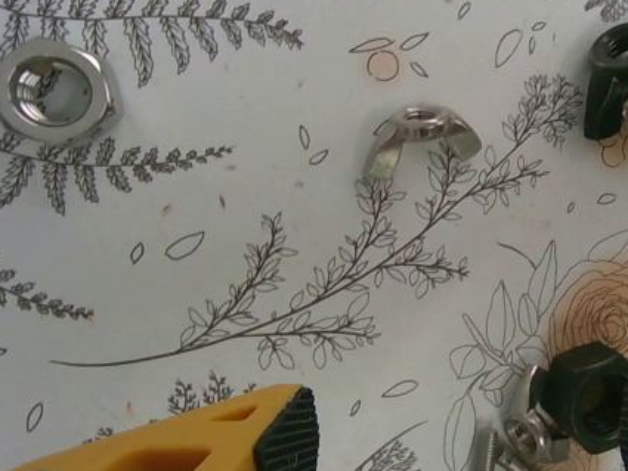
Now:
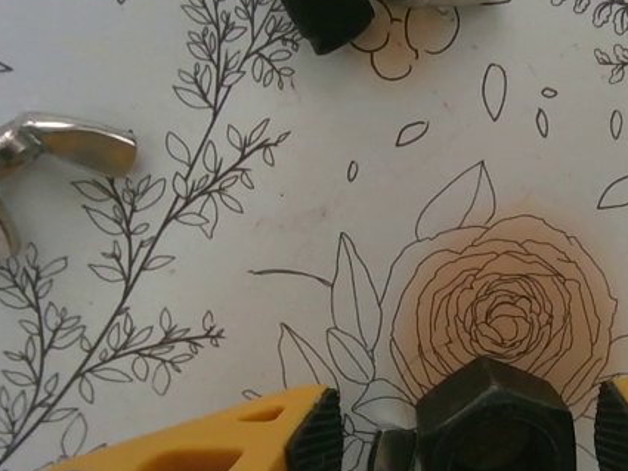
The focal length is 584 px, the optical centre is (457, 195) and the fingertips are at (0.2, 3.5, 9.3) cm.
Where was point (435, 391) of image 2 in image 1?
[565, 354]
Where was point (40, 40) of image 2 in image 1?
[449, 68]
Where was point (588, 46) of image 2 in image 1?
out of view
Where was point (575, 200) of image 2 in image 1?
out of view
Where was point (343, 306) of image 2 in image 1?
[536, 283]
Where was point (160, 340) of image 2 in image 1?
[432, 264]
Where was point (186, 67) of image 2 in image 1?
[513, 114]
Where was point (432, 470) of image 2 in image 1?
[565, 397]
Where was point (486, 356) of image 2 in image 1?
[598, 343]
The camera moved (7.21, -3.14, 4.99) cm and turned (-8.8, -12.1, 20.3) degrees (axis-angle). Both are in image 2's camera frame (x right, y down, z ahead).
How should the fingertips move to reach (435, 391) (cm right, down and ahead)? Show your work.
Match in image 1: (565, 354)
Lens distortion: small
With the camera's turn undone = (565, 354) rotated by (8.8, 12.1, -20.3) degrees = (729, 199)
Shift in x = 729 - 435 = 294 px
Pixels from centre = 729 - 457 = 272 px
Depth = (focal length × move right - pixels from centre × move ahead) / shift = (584 × 7.21 - 272 × 4.99) / 294 = (4210.64 - 1357.28) / 294 = 2853.36 / 294 = 9.7 cm
Right of the camera = (x - centre x) × depth / focal length = (435 - 457) × 9.7 / 584 = -0.4 cm
Down from the camera = (y - centre y) × depth / focal length = (391 - 195) × 9.7 / 584 = 3.3 cm
Offset = (right, down, depth) - fingertips = (-0.4, 3.3, 9.7) - (0.2, 3.5, 9.3) = (-0.6, -0.2, 0.4) cm
If I closed now, would that point be between the fingertips? yes
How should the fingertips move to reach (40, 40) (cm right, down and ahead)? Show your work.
Match in image 1: (449, 68)
Lens distortion: small
With the camera's turn undone = (449, 68) rotated by (8.8, 12.1, -20.3) degrees = (511, -41)
Shift in x = 511 - 40 = 471 px
Pixels from centre = 511 - 457 = 54 px
Depth = (focal length × move right - pixels from centre × move ahead) / shift = (584 × 7.21 - 54 × 4.99) / 471 = (4210.64 - 269.46) / 471 = 3941.18 / 471 = 8.4 cm
Right of the camera = (x - centre x) × depth / focal length = (40 - 457) × 8.4 / 584 = -6.0 cm
Down from the camera = (y - centre y) × depth / focal length = (40 - 195) × 8.4 / 584 = -2.2 cm
Offset = (right, down, depth) - fingertips = (-6.0, -2.2, 8.4) - (0.2, 3.5, 9.3) = (-6.2, -5.7, -0.9) cm
If I closed now, would that point be between the fingertips? no
